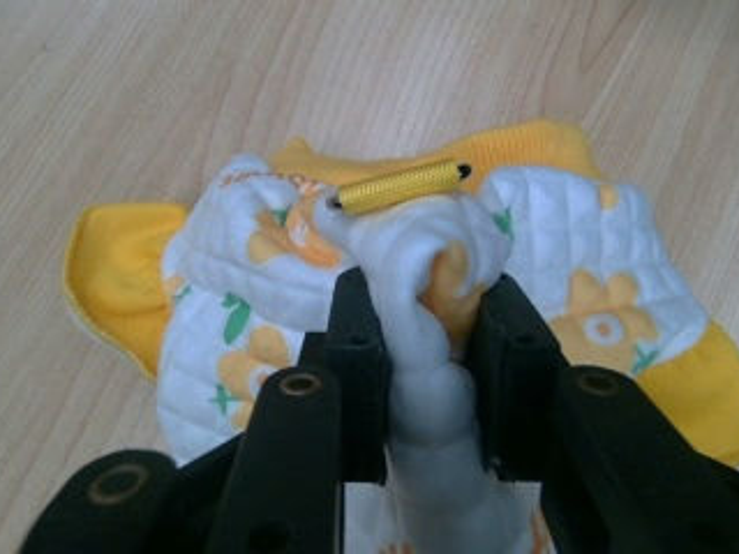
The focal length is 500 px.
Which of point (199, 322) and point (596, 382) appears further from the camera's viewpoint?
point (199, 322)

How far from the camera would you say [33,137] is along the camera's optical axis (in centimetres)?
20.5

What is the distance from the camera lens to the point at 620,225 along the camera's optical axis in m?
0.132

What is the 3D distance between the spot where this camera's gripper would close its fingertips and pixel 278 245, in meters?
0.037

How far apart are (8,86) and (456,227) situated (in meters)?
0.219

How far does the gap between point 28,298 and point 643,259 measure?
21.7 cm

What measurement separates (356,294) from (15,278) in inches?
6.77

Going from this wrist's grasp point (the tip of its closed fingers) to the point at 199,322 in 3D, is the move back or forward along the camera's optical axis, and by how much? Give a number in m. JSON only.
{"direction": "forward", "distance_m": 0.023}

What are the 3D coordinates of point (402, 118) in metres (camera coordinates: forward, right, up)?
(0.200, 0.013, 0.064)

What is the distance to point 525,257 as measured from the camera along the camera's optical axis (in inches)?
5.02

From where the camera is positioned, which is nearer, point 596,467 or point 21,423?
point 596,467

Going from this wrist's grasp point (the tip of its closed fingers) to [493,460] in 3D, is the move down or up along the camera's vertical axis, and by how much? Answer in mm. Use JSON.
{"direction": "down", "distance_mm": 24}

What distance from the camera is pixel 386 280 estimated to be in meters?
0.087

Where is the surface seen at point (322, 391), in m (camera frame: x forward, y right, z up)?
(0.070, -0.007, -0.016)

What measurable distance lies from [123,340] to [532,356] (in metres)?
0.135

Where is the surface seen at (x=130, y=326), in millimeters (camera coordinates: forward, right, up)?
(163, -78, -16)

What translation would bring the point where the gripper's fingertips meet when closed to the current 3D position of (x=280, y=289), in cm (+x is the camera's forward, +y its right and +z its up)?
(0.7, -3.1, 0.3)

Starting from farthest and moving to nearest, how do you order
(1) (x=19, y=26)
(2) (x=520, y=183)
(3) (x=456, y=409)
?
(1) (x=19, y=26) > (2) (x=520, y=183) > (3) (x=456, y=409)

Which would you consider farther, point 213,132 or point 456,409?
point 213,132

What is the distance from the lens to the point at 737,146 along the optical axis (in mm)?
193

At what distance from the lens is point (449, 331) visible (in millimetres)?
91

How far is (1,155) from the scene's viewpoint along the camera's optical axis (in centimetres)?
20.5

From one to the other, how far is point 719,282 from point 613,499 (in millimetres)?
169

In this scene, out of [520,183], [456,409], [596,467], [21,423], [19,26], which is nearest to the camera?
[596,467]

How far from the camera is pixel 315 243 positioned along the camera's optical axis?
0.121 m

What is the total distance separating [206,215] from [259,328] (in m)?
0.041

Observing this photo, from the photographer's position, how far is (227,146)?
0.201 meters
